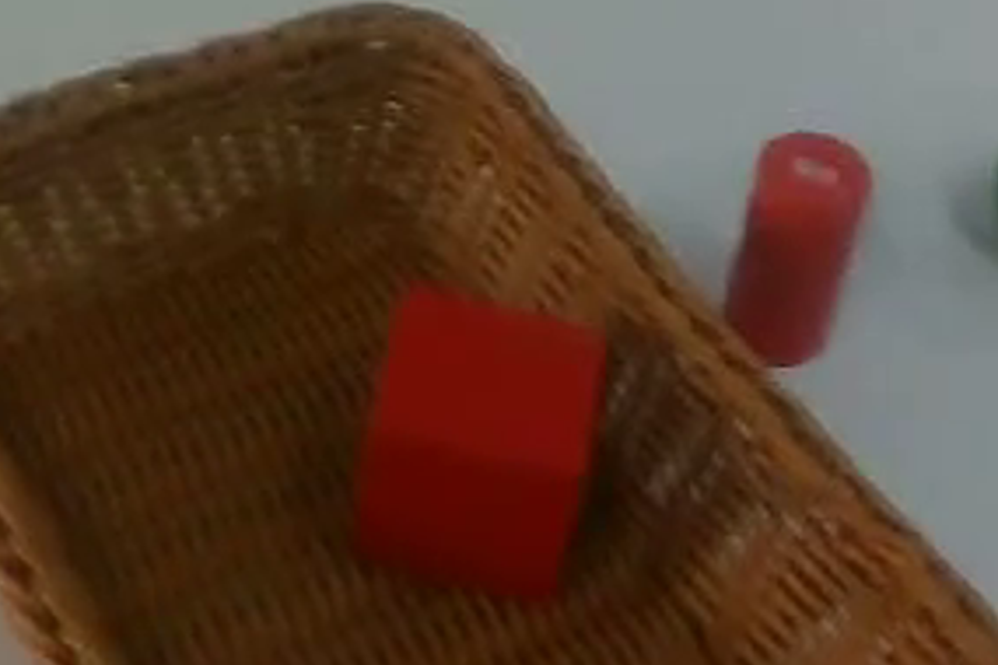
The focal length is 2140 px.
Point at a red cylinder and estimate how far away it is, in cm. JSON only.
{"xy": [810, 180], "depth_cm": 55.5}
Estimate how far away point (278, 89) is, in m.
0.59
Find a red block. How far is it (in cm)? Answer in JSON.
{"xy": [484, 407], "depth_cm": 49.1}
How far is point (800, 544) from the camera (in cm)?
48.9
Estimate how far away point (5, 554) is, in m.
0.47
